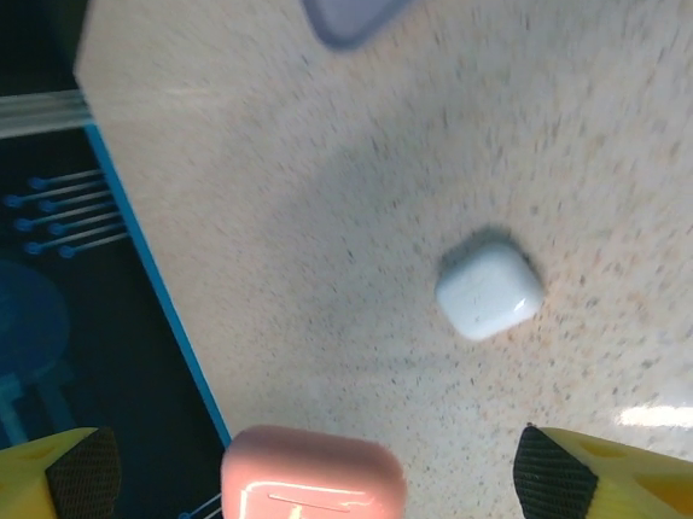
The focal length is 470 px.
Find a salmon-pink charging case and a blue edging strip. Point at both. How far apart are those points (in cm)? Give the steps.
Salmon-pink charging case: pixel (295, 483), depth ≈ 14.2 cm
Blue edging strip: pixel (163, 296), depth ≈ 72.6 cm
Difference across the image ≈ 22.1 cm
Depth difference = 72.6 − 14.2 = 58.4 cm
Total distance = √(difference across the image² + depth difference²) = √(22.1² + 58.4²) = 62.4 cm
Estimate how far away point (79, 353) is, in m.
0.67
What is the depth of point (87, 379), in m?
0.67
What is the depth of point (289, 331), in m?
0.46
